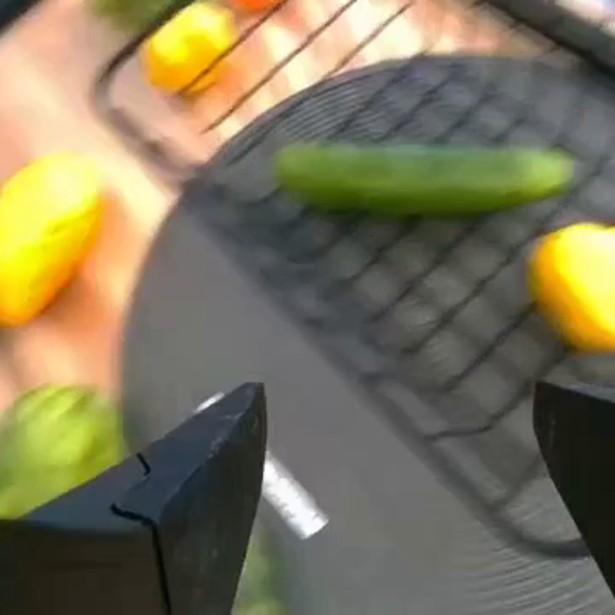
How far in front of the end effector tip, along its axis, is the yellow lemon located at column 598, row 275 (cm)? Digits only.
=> 16
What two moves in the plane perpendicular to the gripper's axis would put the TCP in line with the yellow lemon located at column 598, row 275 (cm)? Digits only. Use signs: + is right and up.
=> [11, -2]
